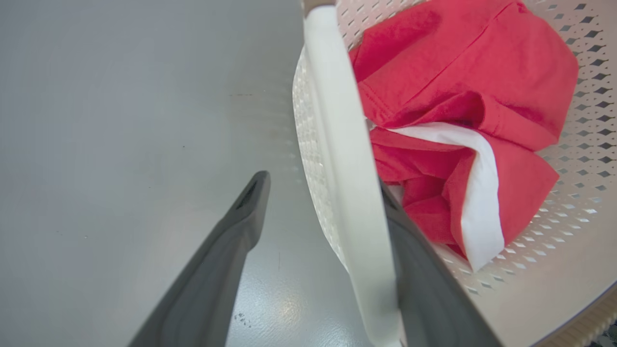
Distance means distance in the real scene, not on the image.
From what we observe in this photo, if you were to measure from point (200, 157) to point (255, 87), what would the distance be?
7.6cm

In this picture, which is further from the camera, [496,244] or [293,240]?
[293,240]

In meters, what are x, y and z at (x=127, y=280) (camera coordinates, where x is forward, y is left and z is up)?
(0.182, 0.144, -0.092)

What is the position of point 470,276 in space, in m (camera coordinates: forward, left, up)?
(0.157, -0.111, -0.076)

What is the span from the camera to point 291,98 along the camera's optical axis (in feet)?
0.700

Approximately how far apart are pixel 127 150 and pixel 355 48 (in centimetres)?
18.8

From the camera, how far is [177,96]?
0.188 metres

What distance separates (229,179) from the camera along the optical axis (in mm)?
203

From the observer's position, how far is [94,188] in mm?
173

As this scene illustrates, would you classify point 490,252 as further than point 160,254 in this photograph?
No

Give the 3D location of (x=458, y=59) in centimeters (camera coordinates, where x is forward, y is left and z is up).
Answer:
(14.6, -9.5, 6.7)

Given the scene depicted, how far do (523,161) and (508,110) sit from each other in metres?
0.037

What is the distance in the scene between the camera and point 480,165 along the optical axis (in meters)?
0.138

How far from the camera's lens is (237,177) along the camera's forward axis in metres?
0.205

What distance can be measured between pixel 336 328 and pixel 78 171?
268 millimetres

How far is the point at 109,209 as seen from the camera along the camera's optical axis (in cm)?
17.7

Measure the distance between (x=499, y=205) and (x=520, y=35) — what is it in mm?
112

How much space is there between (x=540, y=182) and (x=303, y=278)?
0.674 ft

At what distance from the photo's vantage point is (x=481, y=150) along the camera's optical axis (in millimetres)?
138

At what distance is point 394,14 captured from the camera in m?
0.161
